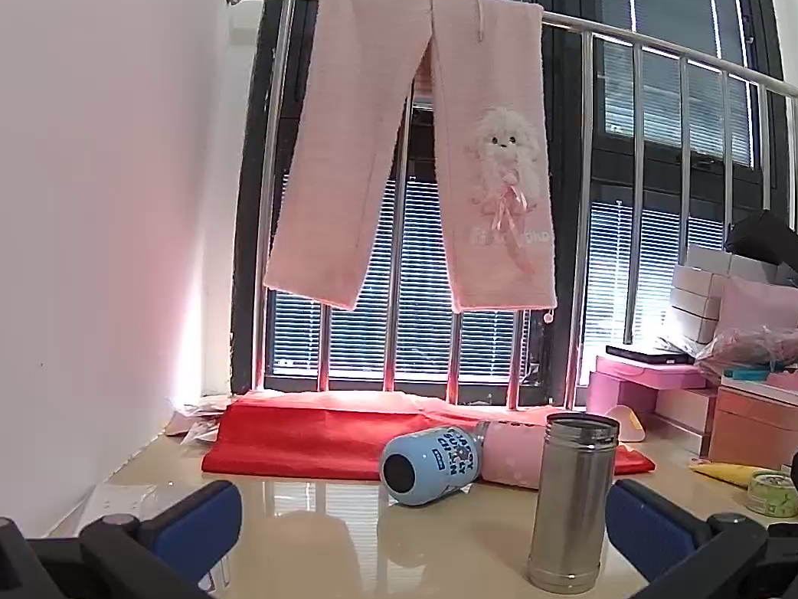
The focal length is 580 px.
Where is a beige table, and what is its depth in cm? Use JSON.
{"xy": [321, 568], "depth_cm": 48.3}
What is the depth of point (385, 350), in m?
1.148
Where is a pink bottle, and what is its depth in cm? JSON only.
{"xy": [512, 453], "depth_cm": 71.1}
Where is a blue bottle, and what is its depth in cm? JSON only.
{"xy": [432, 466], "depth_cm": 63.1}
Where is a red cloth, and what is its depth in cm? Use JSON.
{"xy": [305, 442], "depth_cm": 82.3}
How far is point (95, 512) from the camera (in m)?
0.519
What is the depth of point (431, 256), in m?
1.175
